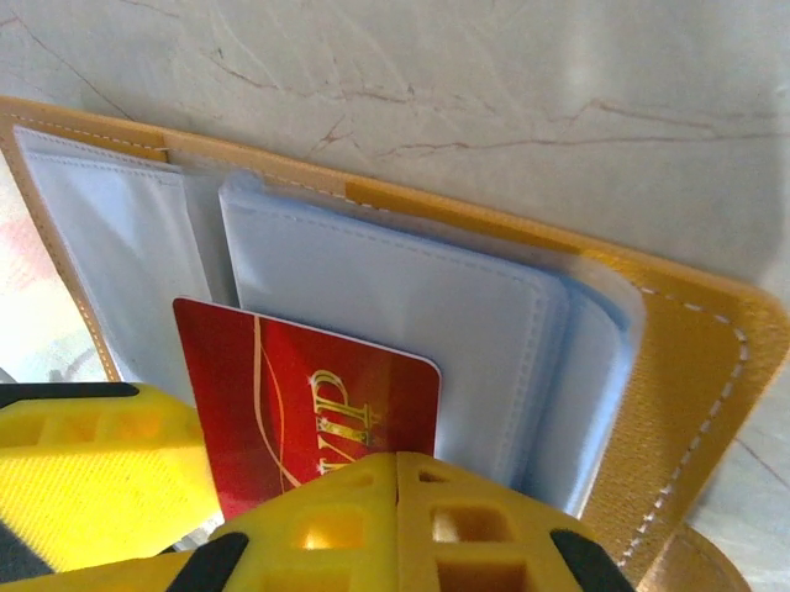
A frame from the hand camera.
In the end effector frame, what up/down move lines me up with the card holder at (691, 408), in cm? Roughly 3.3cm up.
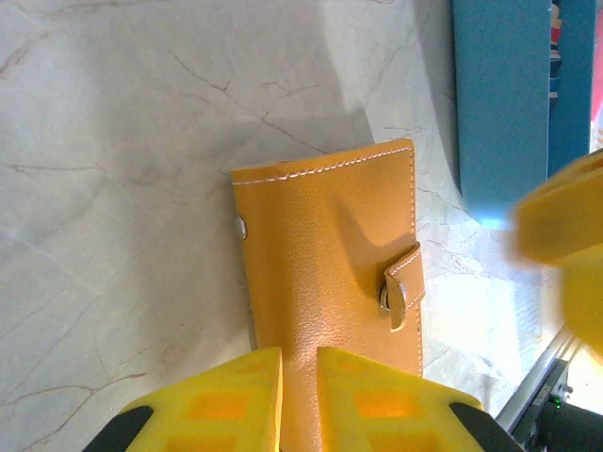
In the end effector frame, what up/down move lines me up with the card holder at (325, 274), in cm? Roughly 1.3cm up.
